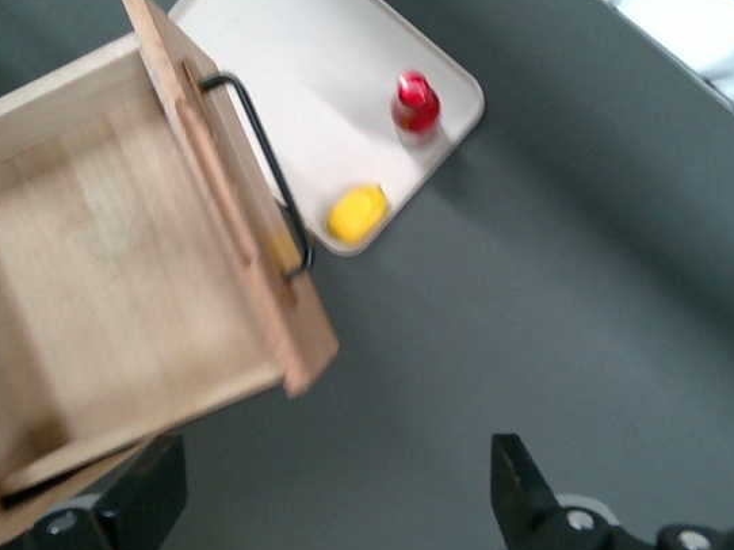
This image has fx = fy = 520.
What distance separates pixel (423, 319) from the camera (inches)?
25.8
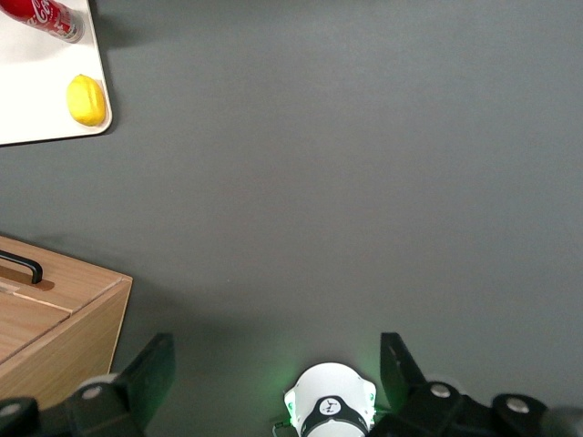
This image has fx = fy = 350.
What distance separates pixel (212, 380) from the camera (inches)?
28.6
